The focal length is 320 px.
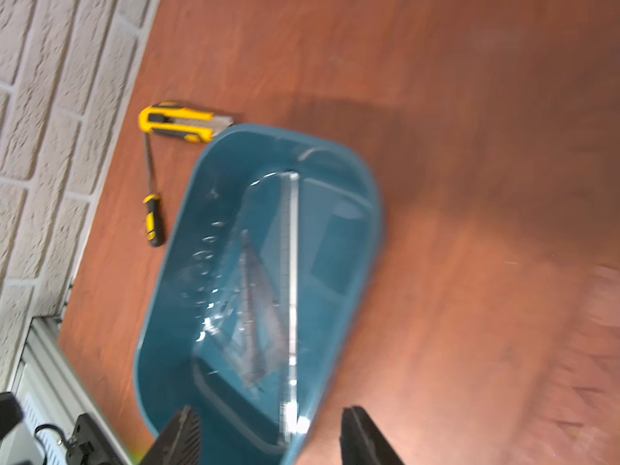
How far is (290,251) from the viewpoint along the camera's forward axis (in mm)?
279

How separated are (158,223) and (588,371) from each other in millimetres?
380

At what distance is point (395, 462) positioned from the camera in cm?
7.2

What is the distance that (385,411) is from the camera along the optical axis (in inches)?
9.10

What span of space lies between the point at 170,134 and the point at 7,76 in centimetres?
23.6

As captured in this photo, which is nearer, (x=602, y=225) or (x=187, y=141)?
(x=602, y=225)

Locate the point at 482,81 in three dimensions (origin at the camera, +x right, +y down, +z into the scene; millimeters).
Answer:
(115, -95, 239)

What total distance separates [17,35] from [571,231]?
1.945 feet

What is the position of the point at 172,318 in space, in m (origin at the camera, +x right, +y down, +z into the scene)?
(-0.129, 0.075, 0.285)

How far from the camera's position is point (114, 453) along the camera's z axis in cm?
35.0

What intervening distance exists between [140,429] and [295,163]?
1.053 feet

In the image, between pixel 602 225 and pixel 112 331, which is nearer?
pixel 602 225

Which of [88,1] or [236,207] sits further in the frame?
[88,1]

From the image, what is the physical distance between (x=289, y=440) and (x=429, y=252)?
6.93 inches

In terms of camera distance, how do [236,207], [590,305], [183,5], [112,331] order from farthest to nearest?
[183,5] → [112,331] → [236,207] → [590,305]

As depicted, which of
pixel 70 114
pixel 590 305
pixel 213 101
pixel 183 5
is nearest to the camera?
pixel 590 305

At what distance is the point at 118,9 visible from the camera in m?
0.466

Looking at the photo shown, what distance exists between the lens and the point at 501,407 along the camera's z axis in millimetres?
204

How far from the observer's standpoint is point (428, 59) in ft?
0.845

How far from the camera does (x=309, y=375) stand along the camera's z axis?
25.6 cm

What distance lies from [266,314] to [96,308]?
0.281 m

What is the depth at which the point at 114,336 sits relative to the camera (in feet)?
1.245

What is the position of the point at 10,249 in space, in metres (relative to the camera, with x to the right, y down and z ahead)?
(-0.444, 0.024, 0.431)
